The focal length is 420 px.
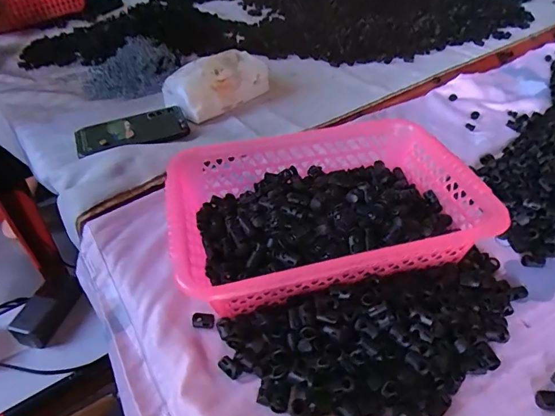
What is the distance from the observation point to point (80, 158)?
1.871ft

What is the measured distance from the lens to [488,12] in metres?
1.002

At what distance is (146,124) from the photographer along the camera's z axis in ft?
2.059

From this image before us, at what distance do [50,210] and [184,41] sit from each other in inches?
24.42

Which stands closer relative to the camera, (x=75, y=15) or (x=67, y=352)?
(x=67, y=352)

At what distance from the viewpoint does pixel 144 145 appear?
562mm

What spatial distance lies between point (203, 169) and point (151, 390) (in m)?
0.245

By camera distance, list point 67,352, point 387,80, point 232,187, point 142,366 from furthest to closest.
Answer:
point 387,80 > point 67,352 > point 232,187 > point 142,366

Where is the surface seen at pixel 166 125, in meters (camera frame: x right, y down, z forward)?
(-0.165, -0.123, 0.624)

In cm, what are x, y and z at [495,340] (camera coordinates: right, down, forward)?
(18.9, 11.5, 36.5)

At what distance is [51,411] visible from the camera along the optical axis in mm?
698

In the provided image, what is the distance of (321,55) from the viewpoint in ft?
2.768

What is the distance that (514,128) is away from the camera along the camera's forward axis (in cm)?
63.9

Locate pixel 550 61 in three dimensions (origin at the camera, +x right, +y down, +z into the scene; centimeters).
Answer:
(53.4, -28.7, 82.4)

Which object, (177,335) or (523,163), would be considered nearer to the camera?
(177,335)

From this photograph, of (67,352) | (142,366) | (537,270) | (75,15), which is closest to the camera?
(142,366)

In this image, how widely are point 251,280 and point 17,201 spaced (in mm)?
741

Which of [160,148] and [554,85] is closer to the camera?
[160,148]

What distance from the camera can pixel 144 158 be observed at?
0.548m

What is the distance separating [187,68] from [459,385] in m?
0.577

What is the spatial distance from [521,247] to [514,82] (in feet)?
1.503

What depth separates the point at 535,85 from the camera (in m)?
0.769

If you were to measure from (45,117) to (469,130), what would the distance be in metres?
0.663
